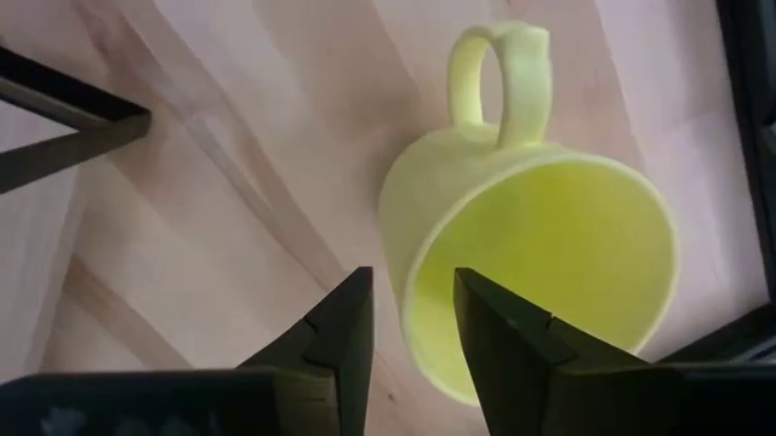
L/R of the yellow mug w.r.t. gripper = right
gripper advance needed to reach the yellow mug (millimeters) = 70
